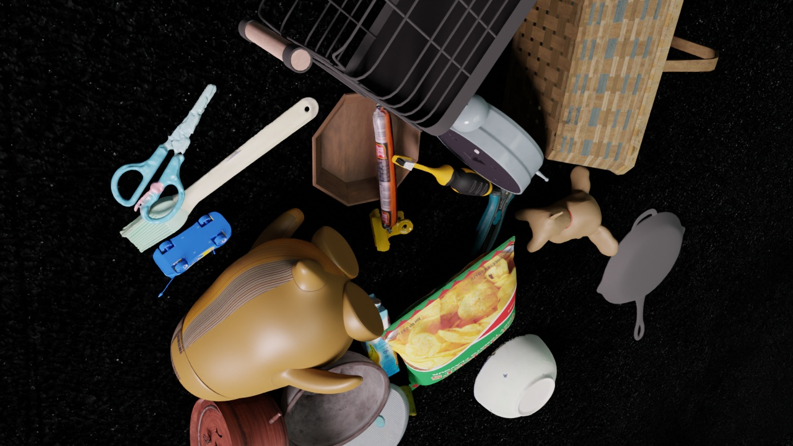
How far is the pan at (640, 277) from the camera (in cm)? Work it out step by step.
Edge pixels: (682, 226), (633, 337)
Real size across the line of sight: about 22.7 cm
Size in pixels = sqrt((682 - 633)^2 + (337 - 226)^2) = 121 px
Focal length: about 570 px
Depth = focal length * real size / size in pixels = 570 * 22.7 / 121 = 106.9 cm
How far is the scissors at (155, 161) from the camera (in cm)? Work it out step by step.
Edge pixels: (110, 190), (216, 91)
Real size across the line of sight: about 12.7 cm
Size in pixels = sqrt((216 - 110)^2 + (190 - 91)^2) = 145 px
Depth = focal length * real size / size in pixels = 570 * 12.7 / 145 = 49.9 cm
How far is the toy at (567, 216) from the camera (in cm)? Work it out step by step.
Edge pixels: (575, 166), (612, 256)
Real size across the line of sight: about 13.3 cm
Size in pixels = sqrt((612 - 575)^2 + (256 - 166)^2) = 97 px
Depth = focal length * real size / size in pixels = 570 * 13.3 / 97 = 78.2 cm
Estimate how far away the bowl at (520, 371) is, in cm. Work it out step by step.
Edge pixels: (516, 336), (516, 417)
Real size across the line of sight: about 13.7 cm
Size in pixels = 417 - 336 = 81 px
Depth = focal length * real size / size in pixels = 570 * 13.7 / 81 = 96.4 cm
